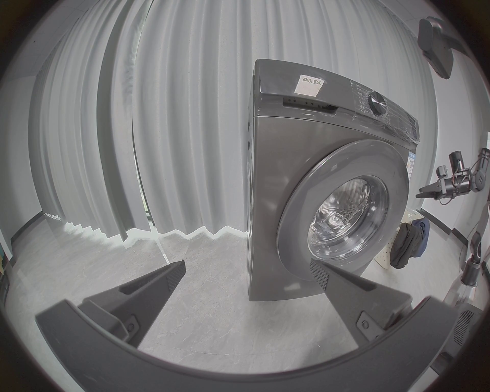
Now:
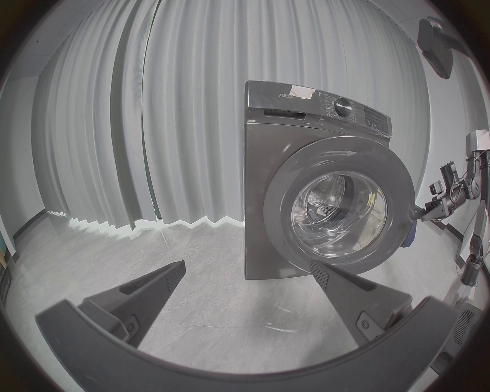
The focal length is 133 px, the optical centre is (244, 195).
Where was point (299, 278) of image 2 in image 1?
[309, 297]
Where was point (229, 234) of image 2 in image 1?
[231, 245]
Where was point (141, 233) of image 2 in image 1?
[134, 243]
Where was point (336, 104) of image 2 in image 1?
[371, 99]
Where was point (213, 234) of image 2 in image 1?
[212, 246]
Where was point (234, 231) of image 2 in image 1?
[235, 242]
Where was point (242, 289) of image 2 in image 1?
[246, 311]
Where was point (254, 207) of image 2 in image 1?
[263, 230]
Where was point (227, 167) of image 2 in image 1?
[228, 171]
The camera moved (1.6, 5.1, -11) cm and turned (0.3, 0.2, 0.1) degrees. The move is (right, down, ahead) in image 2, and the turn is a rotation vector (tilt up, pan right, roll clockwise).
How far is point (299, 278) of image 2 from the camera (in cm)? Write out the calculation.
In image 1: (309, 297)
Lens distortion: too large to triangulate
Depth by eye ~ 62.7 cm
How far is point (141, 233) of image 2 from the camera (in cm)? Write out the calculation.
In image 1: (134, 243)
Lens distortion: too large to triangulate
Depth by eye ~ 92.2 cm
